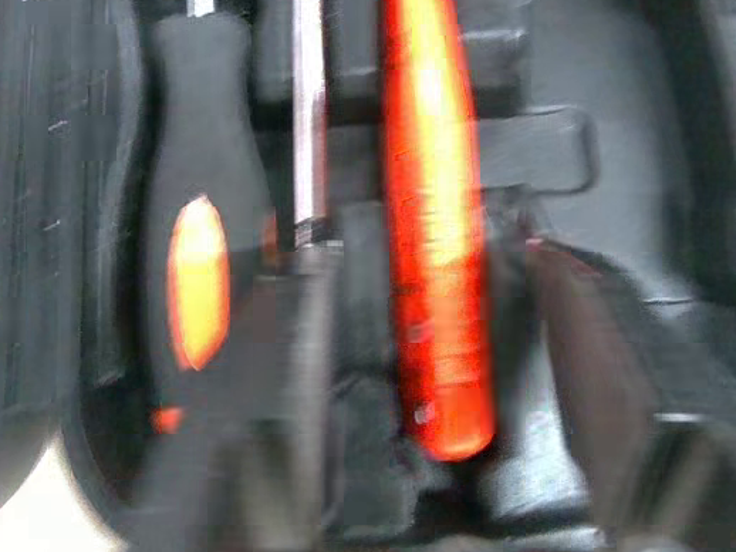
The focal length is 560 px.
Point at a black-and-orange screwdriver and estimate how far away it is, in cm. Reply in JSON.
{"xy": [208, 207], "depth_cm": 10.0}
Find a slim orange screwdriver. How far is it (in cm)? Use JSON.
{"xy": [432, 130], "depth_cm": 10.5}
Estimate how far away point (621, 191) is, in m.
0.126
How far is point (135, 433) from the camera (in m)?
0.098
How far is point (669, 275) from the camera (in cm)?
12.2
